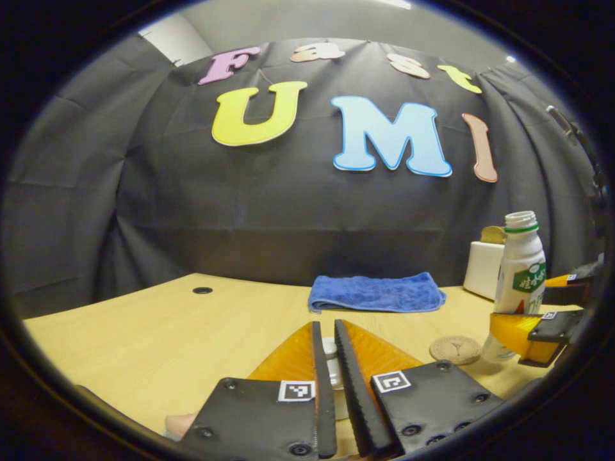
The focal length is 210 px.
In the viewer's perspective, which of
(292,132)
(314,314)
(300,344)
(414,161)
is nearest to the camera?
(300,344)

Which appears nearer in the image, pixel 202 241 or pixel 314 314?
pixel 314 314

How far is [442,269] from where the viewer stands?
1.814 feet

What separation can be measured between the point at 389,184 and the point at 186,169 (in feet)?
2.269

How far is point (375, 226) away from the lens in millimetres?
573

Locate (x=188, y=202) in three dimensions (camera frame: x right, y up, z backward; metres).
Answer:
(-0.416, 0.116, -0.628)

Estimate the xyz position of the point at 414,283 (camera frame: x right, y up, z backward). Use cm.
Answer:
(29.7, -16.4, -49.7)

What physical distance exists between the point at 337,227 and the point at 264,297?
1.026 feet

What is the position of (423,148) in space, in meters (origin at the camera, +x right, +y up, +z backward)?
(0.361, 0.290, -0.514)

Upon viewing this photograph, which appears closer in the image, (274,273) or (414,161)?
(414,161)

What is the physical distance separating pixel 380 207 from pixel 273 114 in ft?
1.634

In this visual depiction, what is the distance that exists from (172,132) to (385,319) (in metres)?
1.024

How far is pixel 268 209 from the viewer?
619 mm

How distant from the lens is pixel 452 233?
1.758ft

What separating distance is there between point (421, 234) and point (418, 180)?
0.184 meters

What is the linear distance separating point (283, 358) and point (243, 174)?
63.9 centimetres

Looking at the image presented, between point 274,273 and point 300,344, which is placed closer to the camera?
point 300,344

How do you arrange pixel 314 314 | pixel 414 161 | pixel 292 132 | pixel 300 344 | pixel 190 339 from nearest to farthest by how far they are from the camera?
pixel 300 344 < pixel 190 339 < pixel 314 314 < pixel 414 161 < pixel 292 132

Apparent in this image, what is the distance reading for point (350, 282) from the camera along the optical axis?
589 millimetres

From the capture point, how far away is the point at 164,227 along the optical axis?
2.106 ft

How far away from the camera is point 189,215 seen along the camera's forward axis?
633mm

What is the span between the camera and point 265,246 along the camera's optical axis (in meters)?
0.632

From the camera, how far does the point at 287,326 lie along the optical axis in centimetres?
37.5
